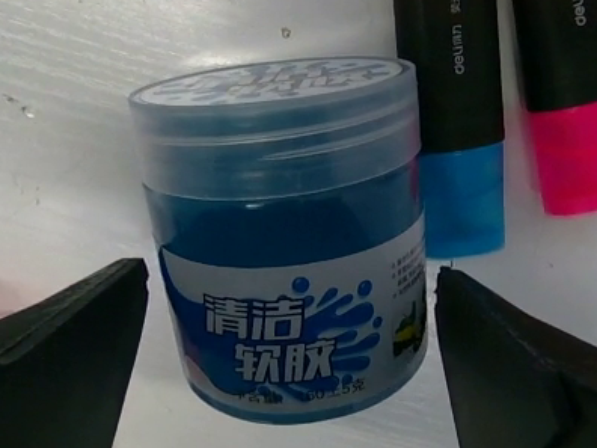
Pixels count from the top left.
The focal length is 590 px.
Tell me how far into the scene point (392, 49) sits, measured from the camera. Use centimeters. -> 16.0 centimeters
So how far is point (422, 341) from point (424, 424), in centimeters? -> 8.0 centimeters
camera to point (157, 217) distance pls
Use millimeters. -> 124 millimeters
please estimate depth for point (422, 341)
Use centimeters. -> 13.9 centimeters
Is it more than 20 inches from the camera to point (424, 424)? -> no
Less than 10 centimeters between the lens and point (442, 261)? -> no
